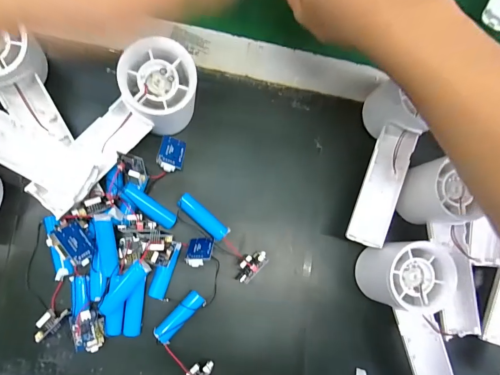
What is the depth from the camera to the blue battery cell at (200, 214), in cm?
28.3
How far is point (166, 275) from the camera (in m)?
0.271
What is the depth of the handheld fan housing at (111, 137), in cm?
25.2
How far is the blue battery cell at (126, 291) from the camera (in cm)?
25.5
